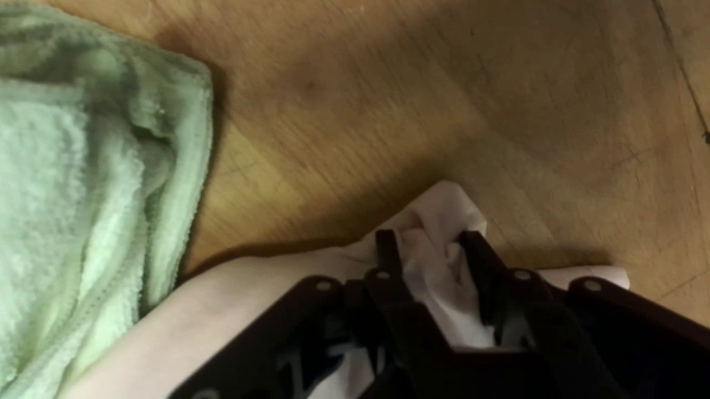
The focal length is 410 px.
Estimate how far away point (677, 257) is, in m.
0.197
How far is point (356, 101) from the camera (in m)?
0.158
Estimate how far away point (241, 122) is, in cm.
15.8
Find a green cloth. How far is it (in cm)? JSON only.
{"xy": [107, 97], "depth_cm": 12.0}
